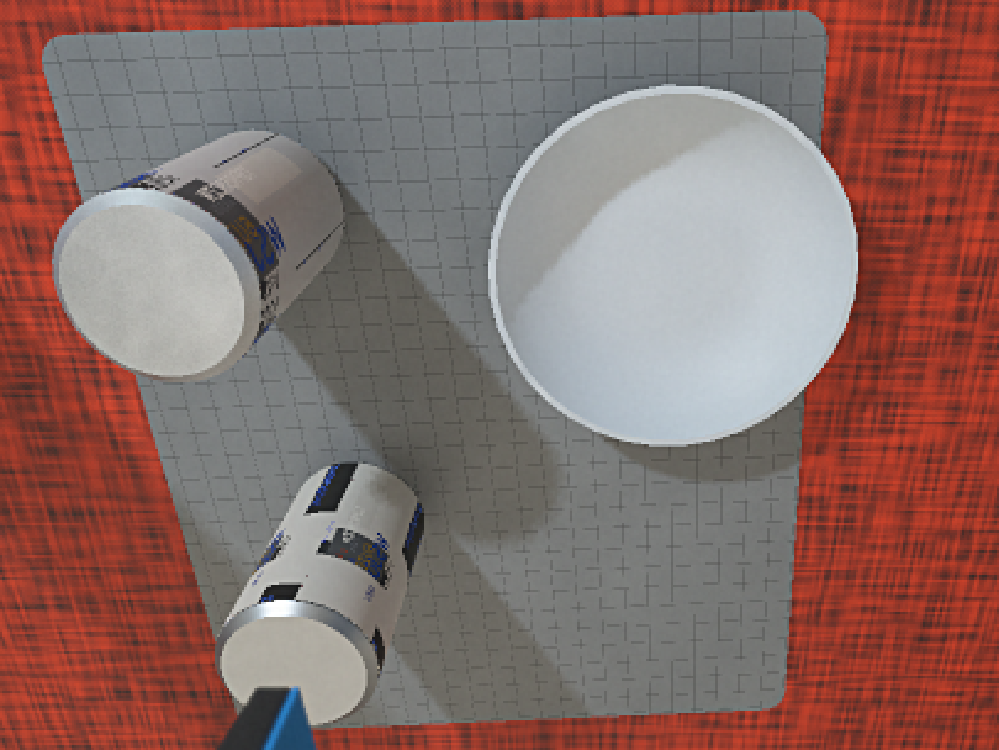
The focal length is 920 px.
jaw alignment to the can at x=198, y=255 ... left 5.6 inches / up 0.2 inches
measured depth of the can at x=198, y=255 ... 11.6 inches
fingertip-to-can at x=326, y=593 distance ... 10.9 inches
